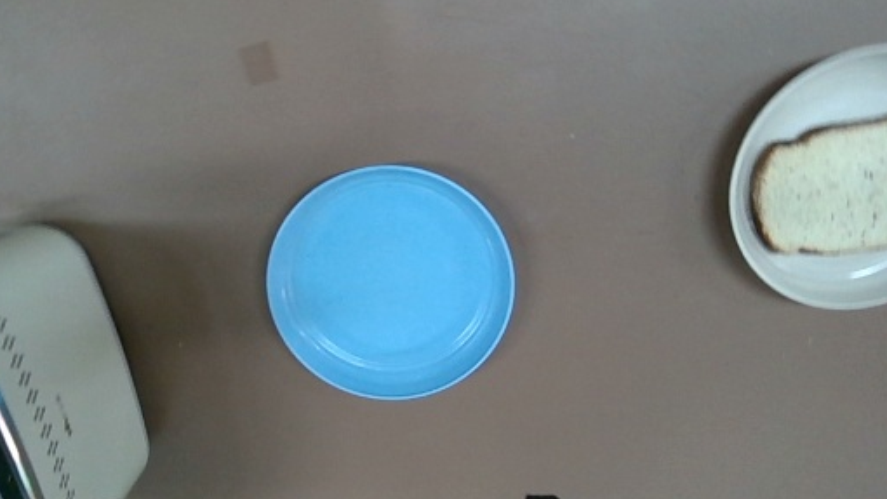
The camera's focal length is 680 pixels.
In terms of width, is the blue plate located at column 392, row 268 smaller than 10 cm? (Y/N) N
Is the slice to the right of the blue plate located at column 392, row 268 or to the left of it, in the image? right
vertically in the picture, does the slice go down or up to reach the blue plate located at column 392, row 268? down
